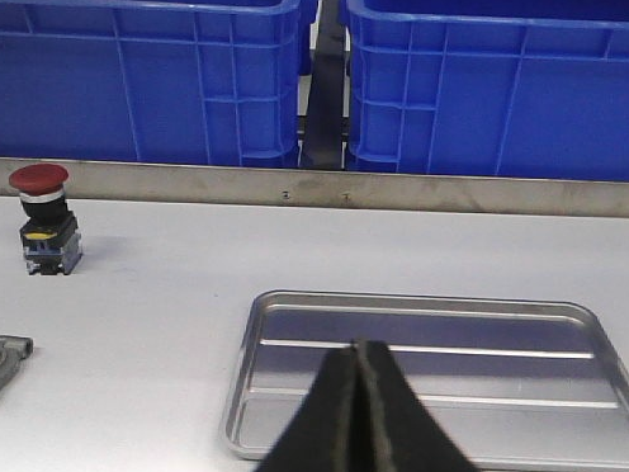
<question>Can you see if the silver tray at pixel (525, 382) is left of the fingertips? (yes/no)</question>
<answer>No.</answer>
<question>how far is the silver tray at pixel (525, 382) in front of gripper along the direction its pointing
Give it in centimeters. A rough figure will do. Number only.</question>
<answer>23</answer>
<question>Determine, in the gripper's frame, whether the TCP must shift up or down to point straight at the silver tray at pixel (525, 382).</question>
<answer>down</answer>
